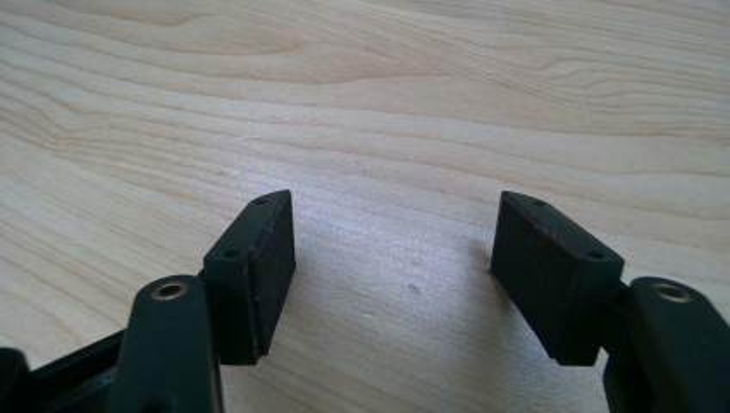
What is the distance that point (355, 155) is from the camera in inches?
4.87

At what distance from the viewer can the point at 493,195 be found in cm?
11.6

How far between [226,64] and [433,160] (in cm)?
9.0

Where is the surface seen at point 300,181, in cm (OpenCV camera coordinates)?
(-2.0, -0.8, 11.9)

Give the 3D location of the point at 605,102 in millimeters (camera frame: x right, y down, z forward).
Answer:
(88, -38, 135)

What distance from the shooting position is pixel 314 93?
0.137m

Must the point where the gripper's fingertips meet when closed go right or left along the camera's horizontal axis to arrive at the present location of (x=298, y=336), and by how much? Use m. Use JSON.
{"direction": "left", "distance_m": 0.026}

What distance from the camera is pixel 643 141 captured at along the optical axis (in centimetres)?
12.7

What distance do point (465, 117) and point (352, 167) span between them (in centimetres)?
4.5

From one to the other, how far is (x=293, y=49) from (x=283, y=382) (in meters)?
0.122

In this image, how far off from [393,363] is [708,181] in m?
0.116

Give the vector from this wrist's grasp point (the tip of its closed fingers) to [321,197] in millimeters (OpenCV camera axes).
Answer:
(-22, -11, 4)

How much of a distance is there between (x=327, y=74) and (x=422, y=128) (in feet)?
0.142

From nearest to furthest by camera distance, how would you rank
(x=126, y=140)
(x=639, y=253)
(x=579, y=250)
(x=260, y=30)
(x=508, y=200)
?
1. (x=579, y=250)
2. (x=508, y=200)
3. (x=639, y=253)
4. (x=126, y=140)
5. (x=260, y=30)

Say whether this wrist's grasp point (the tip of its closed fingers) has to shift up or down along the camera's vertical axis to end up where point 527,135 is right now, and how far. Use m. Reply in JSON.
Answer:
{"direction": "up", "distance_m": 0.033}

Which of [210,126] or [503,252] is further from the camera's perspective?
[210,126]

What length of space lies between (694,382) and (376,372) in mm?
63

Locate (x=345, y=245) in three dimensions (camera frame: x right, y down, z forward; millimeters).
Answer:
(-5, 11, 108)

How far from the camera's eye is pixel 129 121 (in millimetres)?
132

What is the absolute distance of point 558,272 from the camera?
64 millimetres

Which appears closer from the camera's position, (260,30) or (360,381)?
(360,381)

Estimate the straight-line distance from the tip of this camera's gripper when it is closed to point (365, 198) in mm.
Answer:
14

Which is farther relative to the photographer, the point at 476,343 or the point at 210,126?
the point at 210,126

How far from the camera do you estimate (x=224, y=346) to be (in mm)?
68

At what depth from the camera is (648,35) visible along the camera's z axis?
154 millimetres

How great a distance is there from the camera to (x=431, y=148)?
125mm

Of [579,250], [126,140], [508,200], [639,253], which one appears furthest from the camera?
[126,140]
